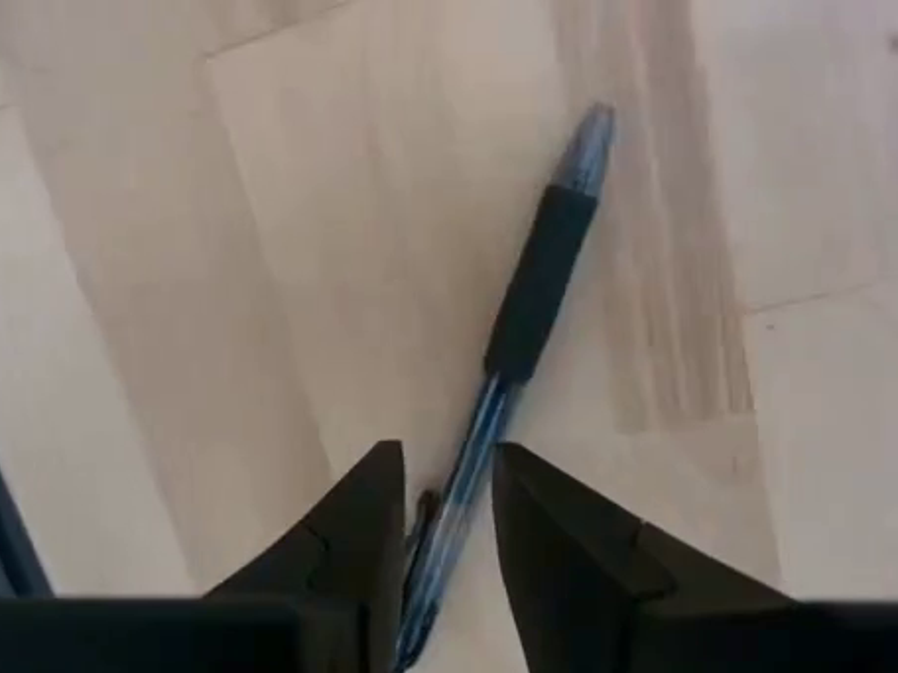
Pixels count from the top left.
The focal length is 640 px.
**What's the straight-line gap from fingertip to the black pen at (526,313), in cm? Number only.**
4.3

